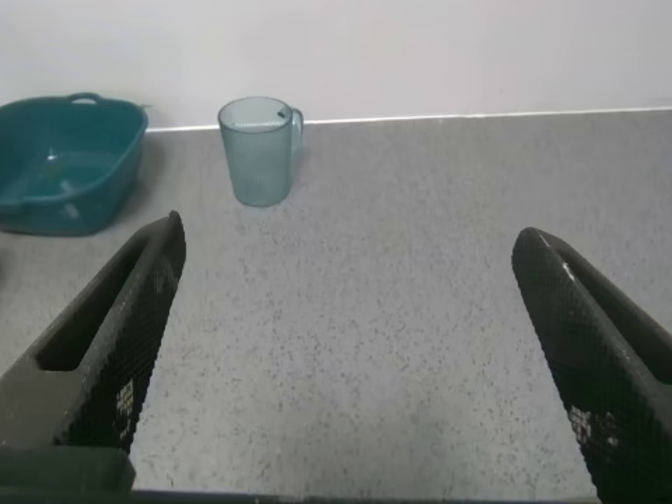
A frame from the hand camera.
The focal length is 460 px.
pixel x=546, y=62 depth from viewpoint: 701 mm.
the cup located at x=256, y=150 depth (from camera): 495 mm.
pixel x=326, y=360 depth value: 410 mm.
pixel x=454, y=304 depth (from camera): 462 mm.
farther from camera (pixel x=605, y=416 vs pixel x=569, y=471): Pixel x=569, y=471.
estimated depth of pixel x=109, y=20: 567 mm.
range to pixel x=2, y=86: 598 mm.
